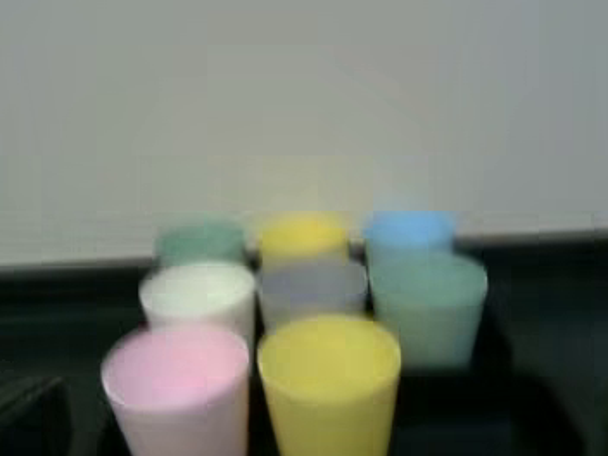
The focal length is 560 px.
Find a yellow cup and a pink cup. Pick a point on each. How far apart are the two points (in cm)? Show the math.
Yellow cup: at (330, 356), depth ≈ 32.3 cm
Pink cup: at (177, 367), depth ≈ 32.6 cm
Gap in the image plane ≈ 8.9 cm
Depth gap = 32.6 − 32.3 = 0.3 cm
Straight-line distance = √(gap in the image plane² + depth gap²) = √(8.9² + 0.3²) = 8.9 cm
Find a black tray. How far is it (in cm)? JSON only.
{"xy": [484, 455], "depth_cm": 33.9}
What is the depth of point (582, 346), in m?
0.439
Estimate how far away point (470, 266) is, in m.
0.378
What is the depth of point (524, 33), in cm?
46.6
